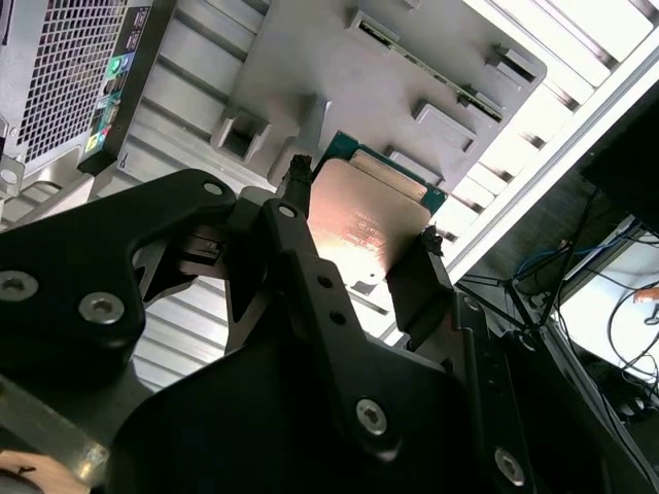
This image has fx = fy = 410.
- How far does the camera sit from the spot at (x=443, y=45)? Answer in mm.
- 323 mm
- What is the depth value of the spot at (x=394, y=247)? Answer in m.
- 0.149 m
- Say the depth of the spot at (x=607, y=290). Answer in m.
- 1.317 m
